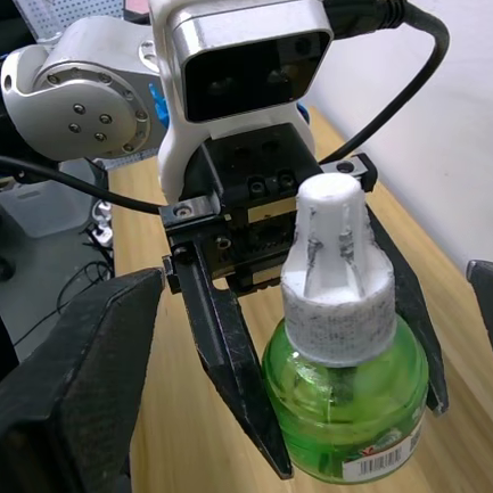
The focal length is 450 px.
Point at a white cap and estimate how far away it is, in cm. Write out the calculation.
Pixel: (337, 272)
Opposite edges: (283, 272), (392, 267)
Size in the image = √((392 - 283)² + (272 - 267)²) = 109 px
Actual size ≈ 2.5 cm
Distance = focal length × actual size / size in the image = 450 × 2.5 / 109 = 10.3 cm
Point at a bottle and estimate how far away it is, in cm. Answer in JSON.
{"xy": [344, 363], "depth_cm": 10.5}
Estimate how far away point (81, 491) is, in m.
0.063
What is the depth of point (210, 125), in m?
0.154
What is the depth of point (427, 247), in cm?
38.5
